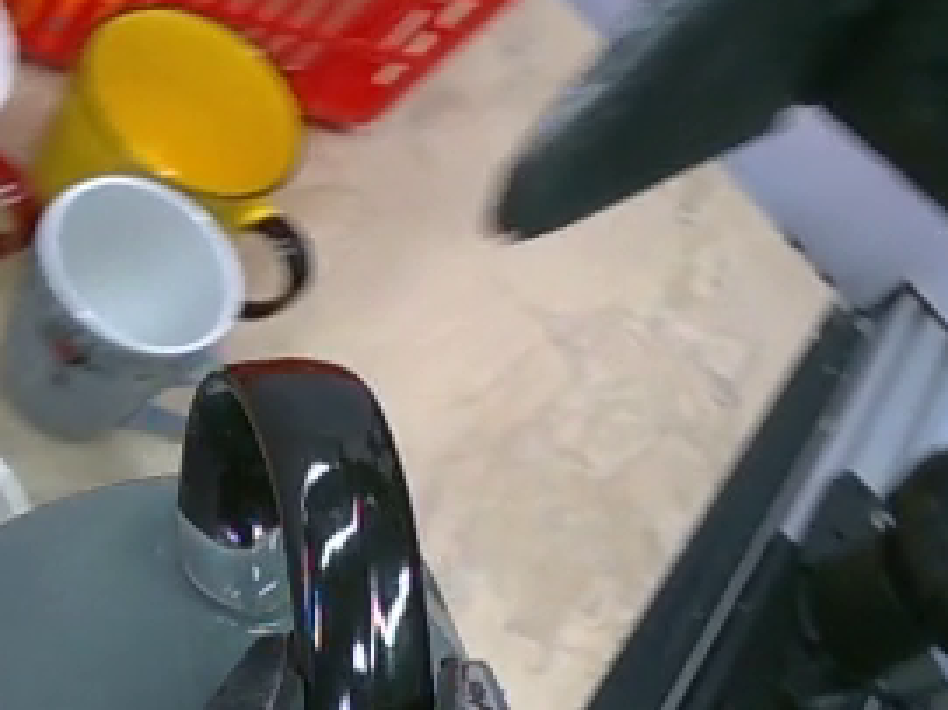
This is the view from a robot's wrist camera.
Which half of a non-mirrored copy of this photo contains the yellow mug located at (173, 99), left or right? left
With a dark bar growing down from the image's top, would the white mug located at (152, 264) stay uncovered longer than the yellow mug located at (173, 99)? yes
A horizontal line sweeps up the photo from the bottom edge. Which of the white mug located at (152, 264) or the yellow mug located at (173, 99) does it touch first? the white mug
